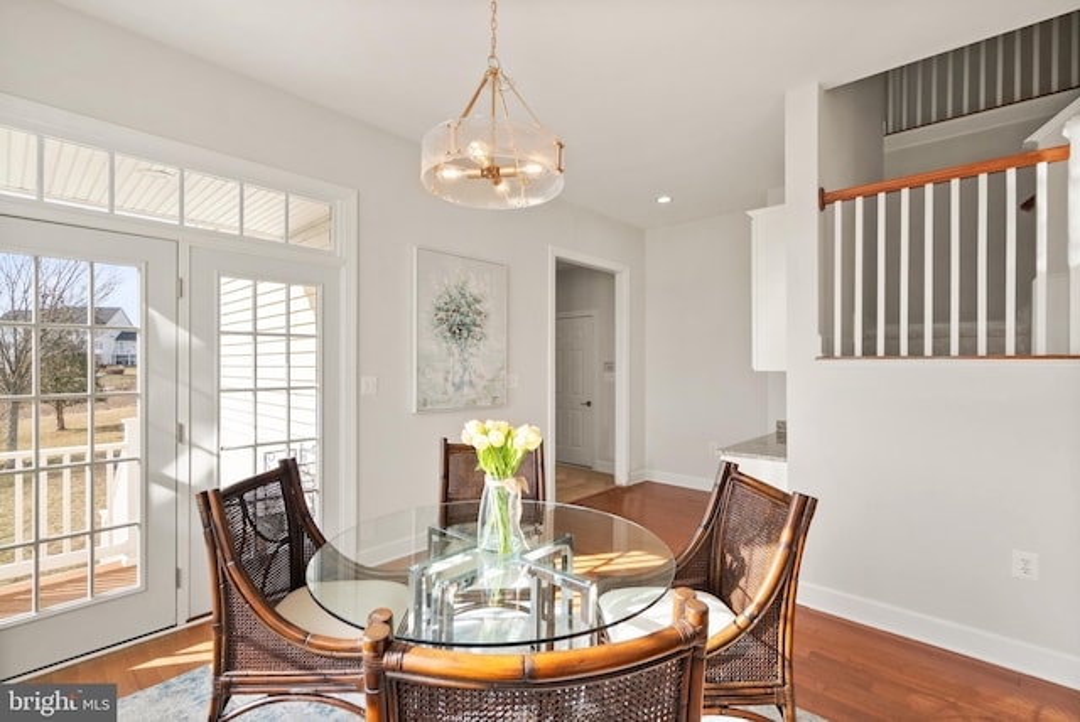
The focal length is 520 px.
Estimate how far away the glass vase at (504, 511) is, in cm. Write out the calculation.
Edges: (501, 479), (501, 555)
Physical size ≈ 24.5 cm
Size in pixels = 555 - 479 = 76 px
Depth = focal length × physical size / size in pixels = 520 × 24.5 / 76 = 167.6 cm
